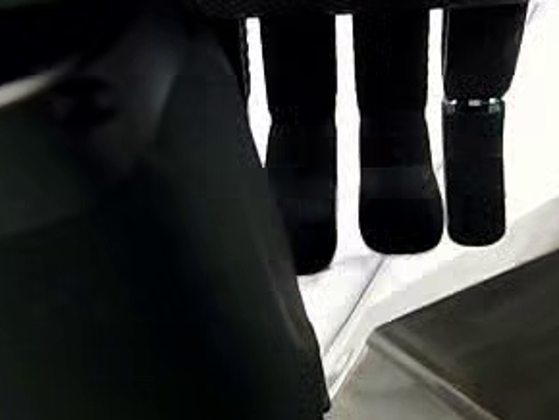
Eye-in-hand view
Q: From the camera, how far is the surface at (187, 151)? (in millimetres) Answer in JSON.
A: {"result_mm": 58}
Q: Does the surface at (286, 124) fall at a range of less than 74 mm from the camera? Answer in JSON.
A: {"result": false}
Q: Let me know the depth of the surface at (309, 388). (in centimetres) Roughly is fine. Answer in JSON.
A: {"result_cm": 8}
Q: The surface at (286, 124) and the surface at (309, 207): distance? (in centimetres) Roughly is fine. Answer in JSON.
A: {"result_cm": 2}
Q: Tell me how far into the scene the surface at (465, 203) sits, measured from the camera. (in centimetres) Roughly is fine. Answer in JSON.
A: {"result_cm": 15}
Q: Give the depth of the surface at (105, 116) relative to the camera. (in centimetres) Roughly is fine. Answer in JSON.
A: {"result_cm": 5}
